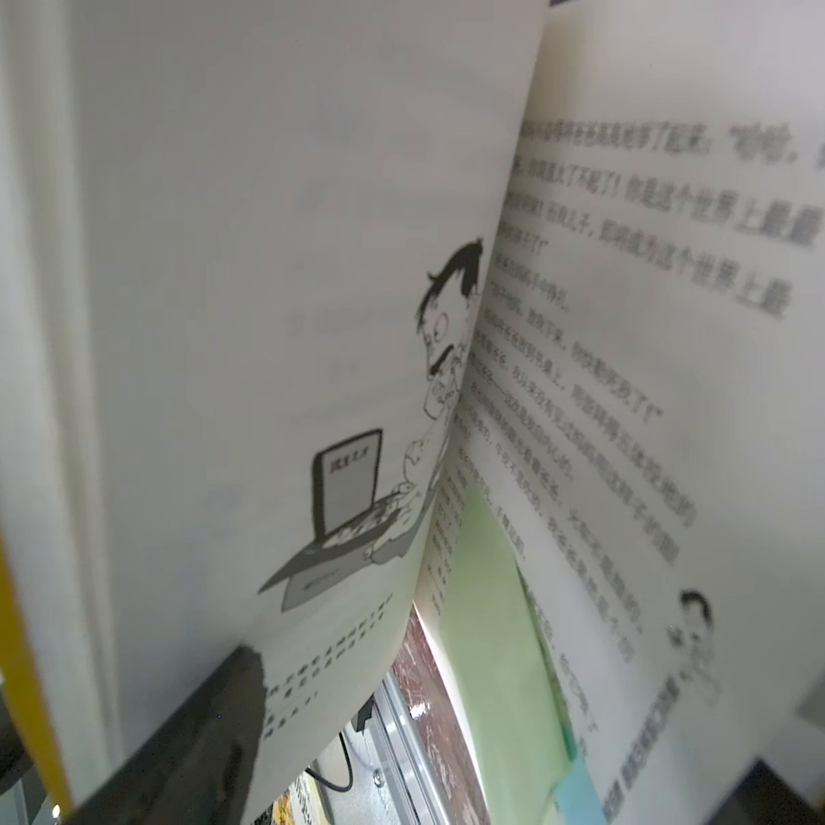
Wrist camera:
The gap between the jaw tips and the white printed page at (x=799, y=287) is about 87 mm.
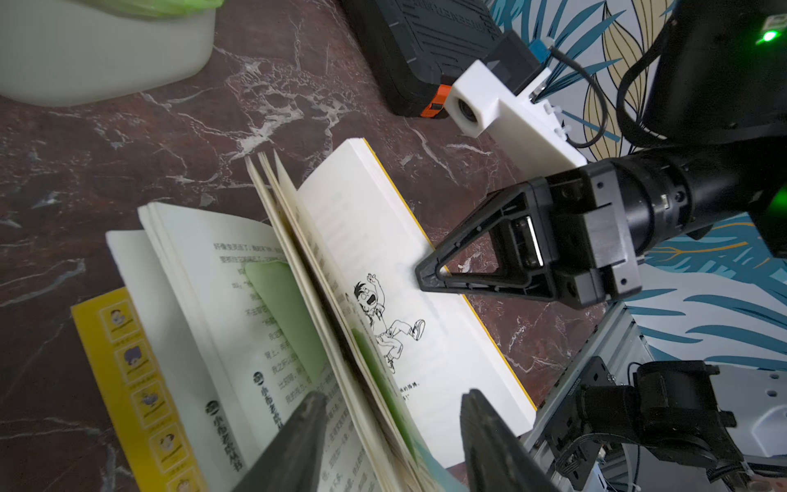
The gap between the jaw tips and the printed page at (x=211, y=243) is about 106 mm.
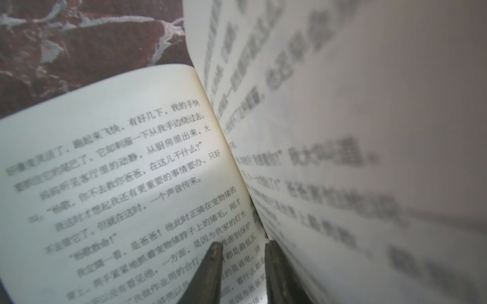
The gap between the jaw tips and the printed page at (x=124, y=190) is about 67 mm.
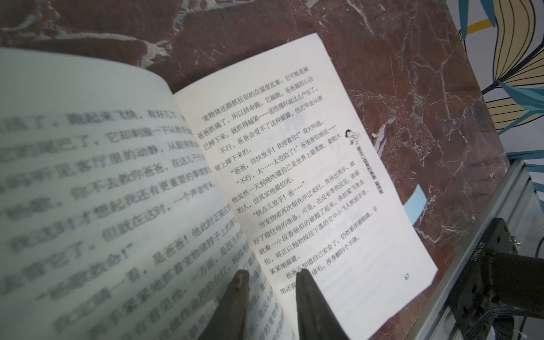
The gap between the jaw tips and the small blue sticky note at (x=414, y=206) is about 237 mm.
